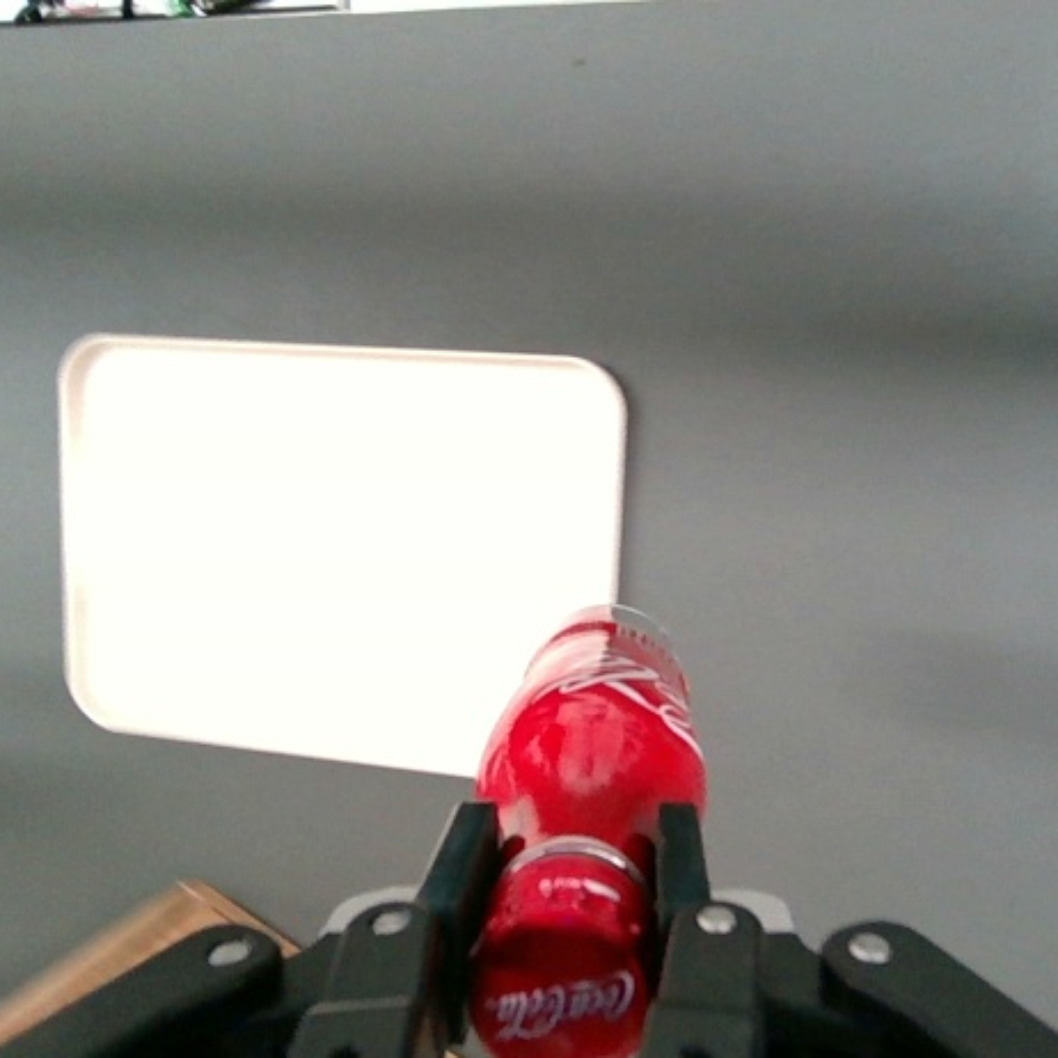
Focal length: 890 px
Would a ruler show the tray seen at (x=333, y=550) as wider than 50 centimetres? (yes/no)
no
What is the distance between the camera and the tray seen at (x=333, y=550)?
I'd say 56.3 centimetres.
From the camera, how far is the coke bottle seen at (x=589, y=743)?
Roughly 15.6 centimetres.
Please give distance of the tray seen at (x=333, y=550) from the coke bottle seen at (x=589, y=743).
I get 44.6 centimetres.
